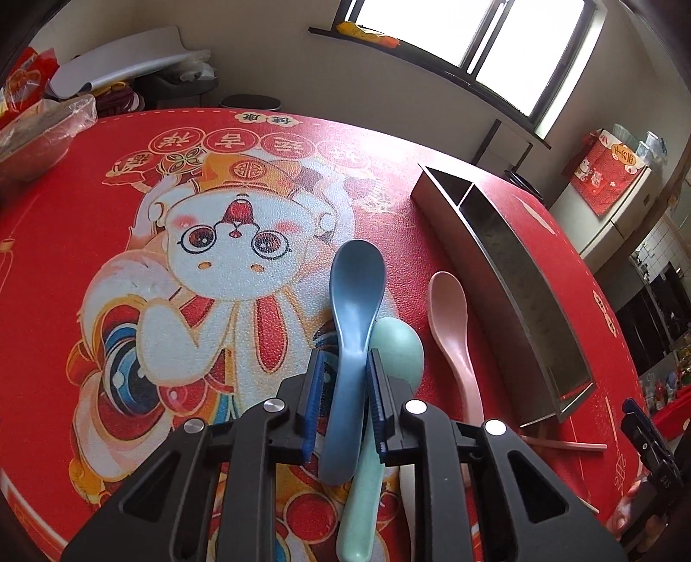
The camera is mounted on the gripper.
estimated 3D distance, point (224, 403) to point (515, 324):
7.6 in
point (450, 216) camera range:
9.2 in
estimated depth of point (115, 282):
5.0 in
more distant: point (515, 324) or point (224, 403):
Point (515, 324)
distance from camera to point (372, 71):
32.9 in
depth at point (462, 367):
5.8 in
